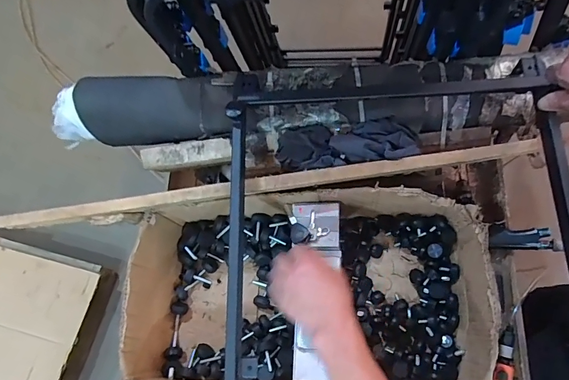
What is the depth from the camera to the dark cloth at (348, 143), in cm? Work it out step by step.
Edge pixels: (275, 153), (417, 136)
True size parallel to the image plane ≈ 24.1 cm
Size in pixels = √((417 − 275)² + (153 − 136)²) = 143 px
Focal length ≈ 360 px
Depth = focal length × true size / size in pixels = 360 × 24.1 / 143 = 60.7 cm
